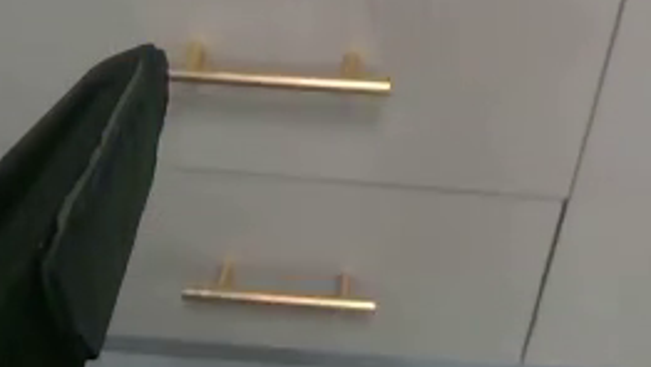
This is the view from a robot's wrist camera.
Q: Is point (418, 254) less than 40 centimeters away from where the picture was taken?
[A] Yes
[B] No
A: B
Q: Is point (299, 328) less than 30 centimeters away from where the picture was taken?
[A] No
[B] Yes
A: A
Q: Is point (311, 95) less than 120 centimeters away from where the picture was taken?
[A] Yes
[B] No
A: A
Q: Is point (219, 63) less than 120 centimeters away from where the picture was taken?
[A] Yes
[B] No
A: A
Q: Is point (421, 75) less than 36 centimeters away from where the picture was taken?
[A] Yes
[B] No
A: B
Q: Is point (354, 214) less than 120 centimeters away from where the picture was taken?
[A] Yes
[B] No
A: A
